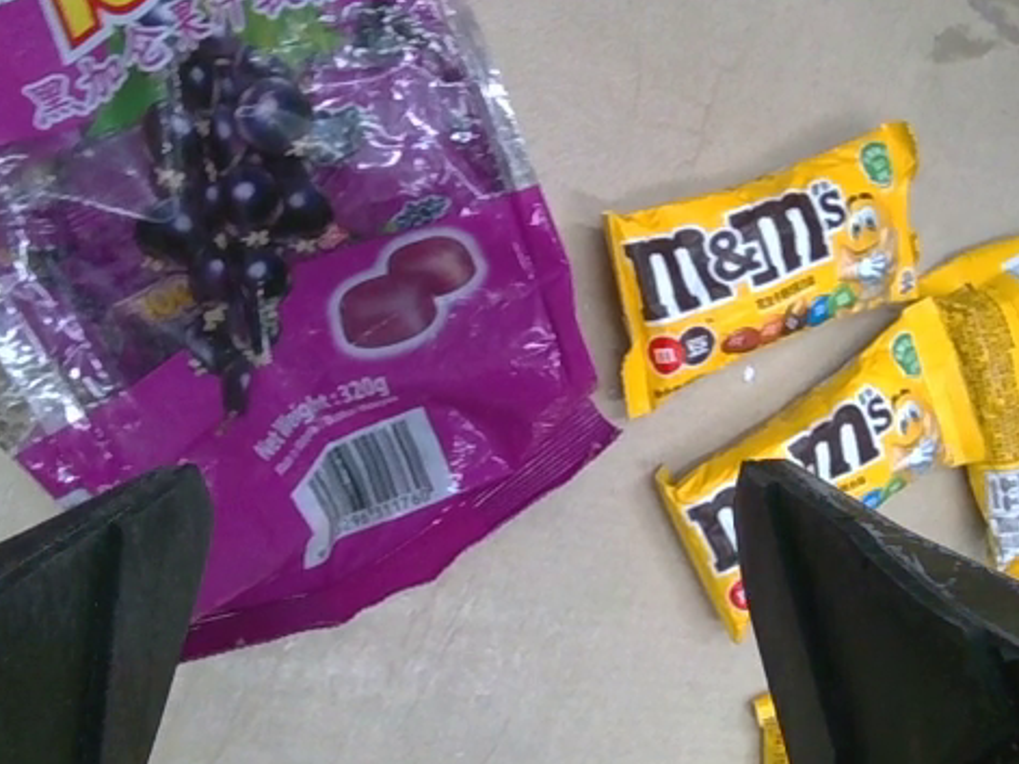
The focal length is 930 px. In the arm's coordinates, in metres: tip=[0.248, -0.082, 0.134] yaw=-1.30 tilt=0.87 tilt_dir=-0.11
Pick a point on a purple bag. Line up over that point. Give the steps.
Purple bag: at (193, 206)
Where the gripper would land: (353, 416)
Gap right in the image ≈ -0.037 m
Gap up in the image ≈ 0.047 m
Image right, in the arm's axes = (cos(yaw), sin(yaw)) = (cos(-1.30), sin(-1.30)) = (0.267, -0.964)
Image up, in the arm's axes = (-sin(yaw), cos(yaw)) = (0.964, 0.267)
Move = gap right * image right + gap up * image up = -0.037 * (0.267, -0.964) + 0.047 * (0.964, 0.267) = (0.035, 0.048) m
New position = tip + move = (0.248, -0.082) + (0.035, 0.048) = (0.283, -0.034) m
Length of the move = sqrt(0.035^2 + 0.048^2) = 0.059 m
Lined up already (within 0.02 m)? 0.059 >= 0.02, so no
